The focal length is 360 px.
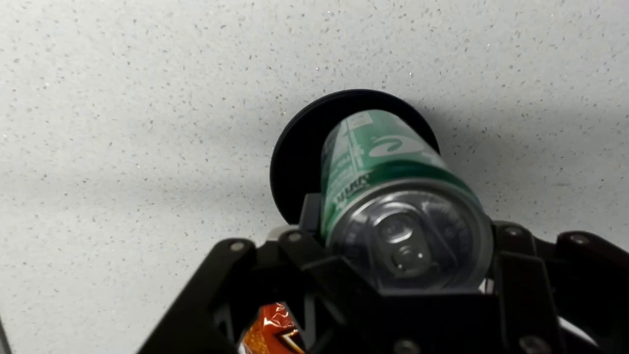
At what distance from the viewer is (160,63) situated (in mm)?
275

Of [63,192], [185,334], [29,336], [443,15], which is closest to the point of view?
[185,334]

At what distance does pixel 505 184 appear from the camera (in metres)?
0.334

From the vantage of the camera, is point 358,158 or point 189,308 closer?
point 189,308

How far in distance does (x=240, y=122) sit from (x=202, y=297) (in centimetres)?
21.9

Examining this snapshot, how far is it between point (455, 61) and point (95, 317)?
0.415 metres

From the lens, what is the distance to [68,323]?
36.0 cm

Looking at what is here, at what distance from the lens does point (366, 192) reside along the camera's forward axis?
12.6cm

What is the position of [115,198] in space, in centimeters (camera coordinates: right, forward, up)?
(-17.7, 31.4, -2.3)

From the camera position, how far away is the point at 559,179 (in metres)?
0.336

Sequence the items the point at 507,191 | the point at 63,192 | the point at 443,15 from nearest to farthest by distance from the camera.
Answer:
the point at 443,15
the point at 63,192
the point at 507,191

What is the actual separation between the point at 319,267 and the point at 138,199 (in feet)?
0.885

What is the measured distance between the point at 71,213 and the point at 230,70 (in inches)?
7.57

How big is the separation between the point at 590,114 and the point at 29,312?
557 mm

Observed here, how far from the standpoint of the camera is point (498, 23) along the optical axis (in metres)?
0.280

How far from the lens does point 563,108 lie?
0.310 metres

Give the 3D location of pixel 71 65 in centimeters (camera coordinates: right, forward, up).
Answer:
(-18.6, 27.1, 8.1)

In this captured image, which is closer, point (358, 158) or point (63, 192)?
point (358, 158)

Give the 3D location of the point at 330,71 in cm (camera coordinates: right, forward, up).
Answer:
(1.0, 28.6, 8.1)

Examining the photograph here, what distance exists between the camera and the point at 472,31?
0.281 m

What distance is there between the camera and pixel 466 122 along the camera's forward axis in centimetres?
30.9

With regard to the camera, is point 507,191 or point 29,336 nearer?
point 507,191
